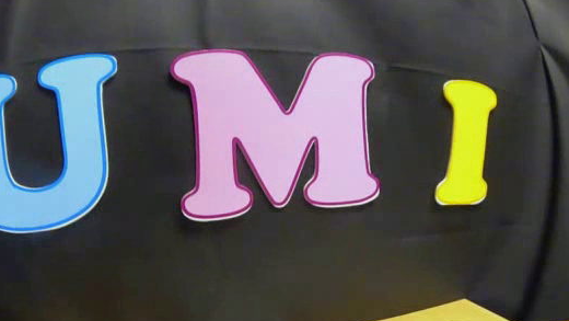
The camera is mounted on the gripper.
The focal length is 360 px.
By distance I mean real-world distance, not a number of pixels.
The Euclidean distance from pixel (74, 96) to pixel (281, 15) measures three hundred sixty-six millimetres.
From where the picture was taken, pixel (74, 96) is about four hundred seventy millimetres away.
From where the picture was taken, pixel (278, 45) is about five hundred fifty-six millimetres away.
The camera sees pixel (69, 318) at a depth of five hundred six millimetres.
